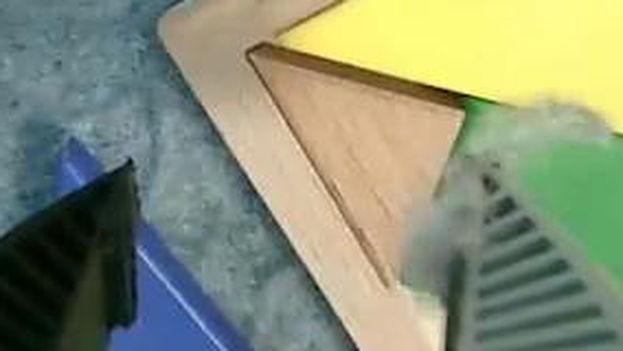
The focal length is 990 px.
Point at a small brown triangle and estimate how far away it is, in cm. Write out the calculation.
Location: (378, 134)
Endpoints: (317, 168), (443, 92)
Apparent span = √((443 − 317)² + (168 − 92)²) = 147 px
Real span ≈ 2.3 cm
Distance = focal length × real span ÷ apparent span = 990 × 2.3 ÷ 147 = 15.5 cm
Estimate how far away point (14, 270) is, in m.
0.11
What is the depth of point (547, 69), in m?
0.15
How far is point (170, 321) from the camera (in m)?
0.17
